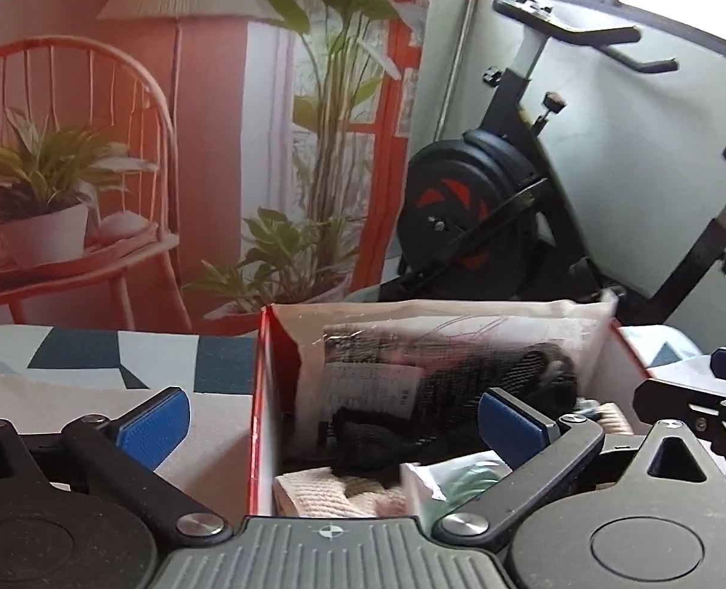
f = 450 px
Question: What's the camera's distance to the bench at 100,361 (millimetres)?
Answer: 416 millimetres

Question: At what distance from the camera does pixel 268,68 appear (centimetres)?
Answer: 63.9 centimetres

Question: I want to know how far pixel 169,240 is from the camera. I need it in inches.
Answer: 27.6 inches

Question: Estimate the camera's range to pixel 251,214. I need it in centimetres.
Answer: 77.5 centimetres

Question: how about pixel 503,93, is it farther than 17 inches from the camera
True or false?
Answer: true

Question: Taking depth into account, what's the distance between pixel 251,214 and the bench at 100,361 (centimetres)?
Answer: 42.6 centimetres

